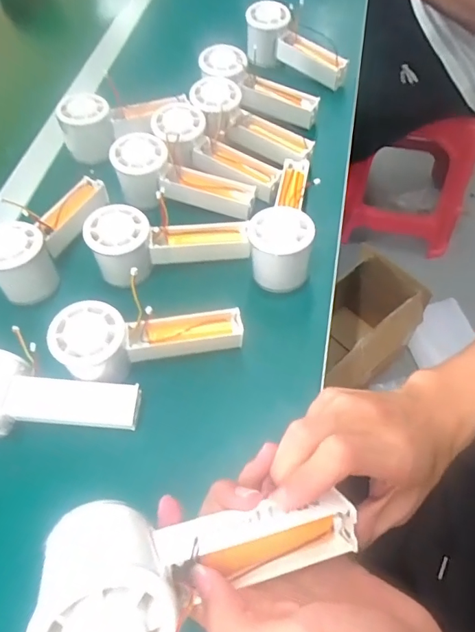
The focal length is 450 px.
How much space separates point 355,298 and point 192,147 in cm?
79.2

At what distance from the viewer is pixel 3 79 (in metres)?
1.846

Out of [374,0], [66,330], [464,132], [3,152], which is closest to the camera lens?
[66,330]

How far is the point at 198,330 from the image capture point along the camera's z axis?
38.0 cm

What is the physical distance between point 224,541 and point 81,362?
7.38 inches

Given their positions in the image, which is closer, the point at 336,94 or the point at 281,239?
the point at 281,239

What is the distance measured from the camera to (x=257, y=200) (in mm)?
480

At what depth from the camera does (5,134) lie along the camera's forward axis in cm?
199.9

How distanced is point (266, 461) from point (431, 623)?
10.7 centimetres

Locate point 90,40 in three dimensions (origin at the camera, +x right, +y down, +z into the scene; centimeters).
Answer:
(-55.9, -105.2, 173.0)

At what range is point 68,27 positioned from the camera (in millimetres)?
1691

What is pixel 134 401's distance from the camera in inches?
14.23

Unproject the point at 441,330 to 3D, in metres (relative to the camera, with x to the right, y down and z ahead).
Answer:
(0.534, 0.037, 1.190)

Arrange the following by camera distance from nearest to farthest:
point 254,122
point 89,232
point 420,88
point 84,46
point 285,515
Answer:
point 285,515 → point 89,232 → point 254,122 → point 420,88 → point 84,46

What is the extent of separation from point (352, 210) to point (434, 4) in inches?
20.24

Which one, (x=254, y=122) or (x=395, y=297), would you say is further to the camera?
(x=395, y=297)

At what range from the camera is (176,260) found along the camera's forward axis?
43.8cm

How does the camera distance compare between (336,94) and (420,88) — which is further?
(420,88)

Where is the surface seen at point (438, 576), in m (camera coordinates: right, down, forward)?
(0.193, 0.249, 0.434)

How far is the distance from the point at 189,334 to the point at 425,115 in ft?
2.969

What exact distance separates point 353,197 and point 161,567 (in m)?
1.153

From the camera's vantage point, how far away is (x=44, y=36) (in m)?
1.736

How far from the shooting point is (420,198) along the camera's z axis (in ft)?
4.880
